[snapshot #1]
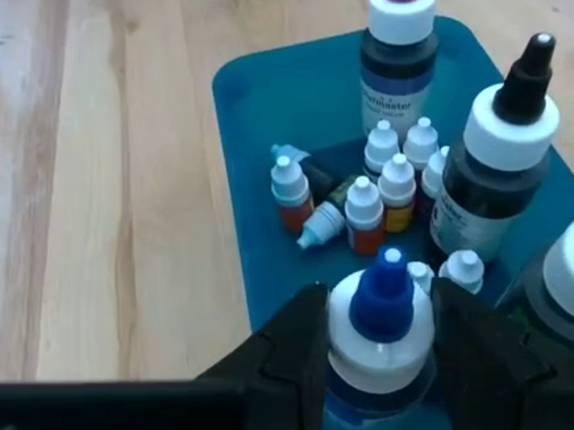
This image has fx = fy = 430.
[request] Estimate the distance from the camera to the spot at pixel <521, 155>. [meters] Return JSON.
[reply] {"result_m": 0.127}
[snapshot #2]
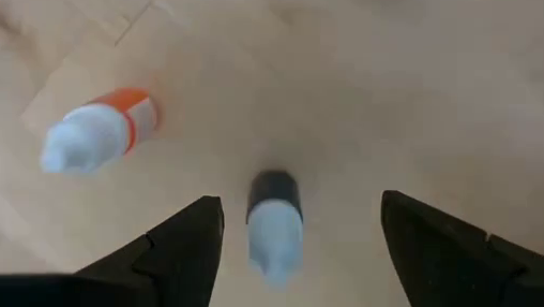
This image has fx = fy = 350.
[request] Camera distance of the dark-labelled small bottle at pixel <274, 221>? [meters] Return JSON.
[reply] {"result_m": 0.113}
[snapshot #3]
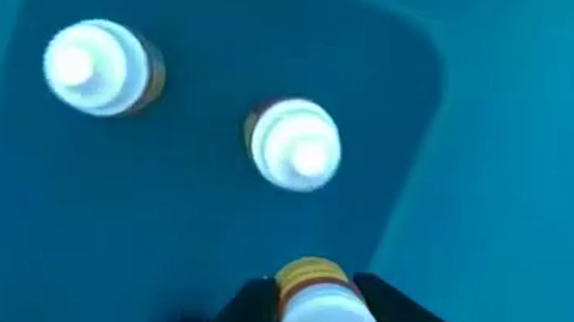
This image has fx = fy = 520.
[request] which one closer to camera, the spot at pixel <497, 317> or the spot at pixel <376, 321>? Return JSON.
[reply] {"result": "spot at pixel <376, 321>"}
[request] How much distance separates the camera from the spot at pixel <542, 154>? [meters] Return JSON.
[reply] {"result_m": 0.144}
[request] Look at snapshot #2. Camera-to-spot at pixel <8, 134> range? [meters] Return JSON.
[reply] {"result_m": 0.132}
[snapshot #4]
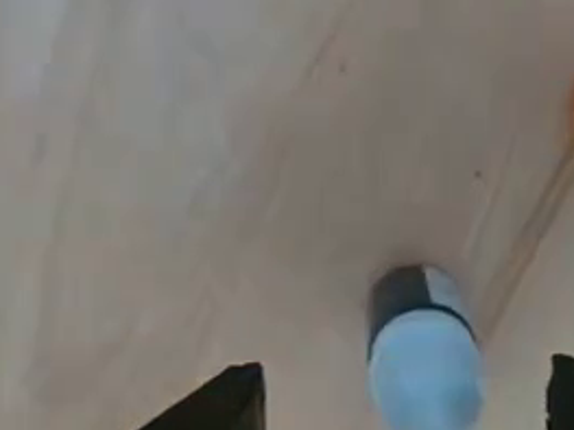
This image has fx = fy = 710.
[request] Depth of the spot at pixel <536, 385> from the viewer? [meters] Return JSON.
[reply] {"result_m": 0.141}
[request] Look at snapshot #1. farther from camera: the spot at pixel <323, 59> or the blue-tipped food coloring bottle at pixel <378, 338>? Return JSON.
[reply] {"result": "spot at pixel <323, 59>"}
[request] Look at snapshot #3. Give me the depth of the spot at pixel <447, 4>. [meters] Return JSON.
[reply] {"result_m": 0.133}
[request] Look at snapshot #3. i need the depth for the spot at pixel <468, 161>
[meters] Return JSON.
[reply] {"result_m": 0.141}
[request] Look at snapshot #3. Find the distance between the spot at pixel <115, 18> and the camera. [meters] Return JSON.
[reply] {"result_m": 0.122}
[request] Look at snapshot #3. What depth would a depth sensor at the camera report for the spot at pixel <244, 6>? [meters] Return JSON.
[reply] {"result_m": 0.126}
